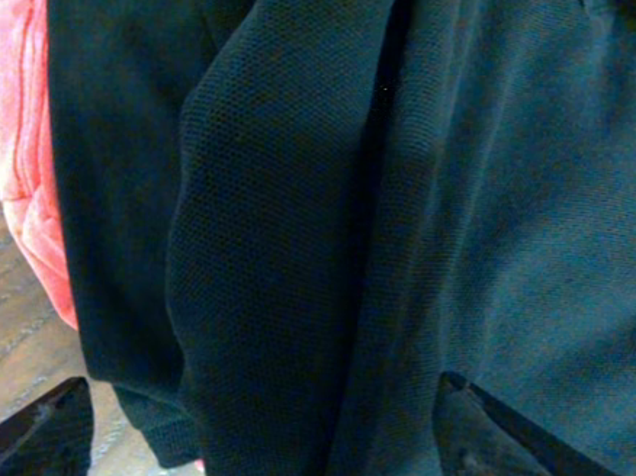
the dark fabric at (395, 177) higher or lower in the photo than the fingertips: higher
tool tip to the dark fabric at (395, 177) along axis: 1.7 cm
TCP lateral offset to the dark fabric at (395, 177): 2.7 cm to the right
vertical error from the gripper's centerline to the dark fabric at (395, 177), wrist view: 4.4 cm up
